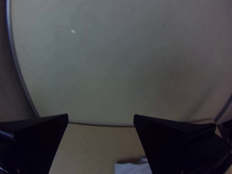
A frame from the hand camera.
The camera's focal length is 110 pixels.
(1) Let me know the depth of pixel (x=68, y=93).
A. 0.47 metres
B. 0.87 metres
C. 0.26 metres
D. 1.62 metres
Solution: A.
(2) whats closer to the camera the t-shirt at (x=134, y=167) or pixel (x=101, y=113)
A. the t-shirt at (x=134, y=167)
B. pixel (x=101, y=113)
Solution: A.
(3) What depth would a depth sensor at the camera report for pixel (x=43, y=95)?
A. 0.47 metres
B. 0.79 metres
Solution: A.
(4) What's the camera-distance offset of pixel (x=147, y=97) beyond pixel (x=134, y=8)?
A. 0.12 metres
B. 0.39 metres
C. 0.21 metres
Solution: C.
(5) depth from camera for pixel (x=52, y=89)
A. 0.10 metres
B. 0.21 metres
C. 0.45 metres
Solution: C.
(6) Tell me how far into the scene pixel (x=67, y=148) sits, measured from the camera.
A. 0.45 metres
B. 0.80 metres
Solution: A.
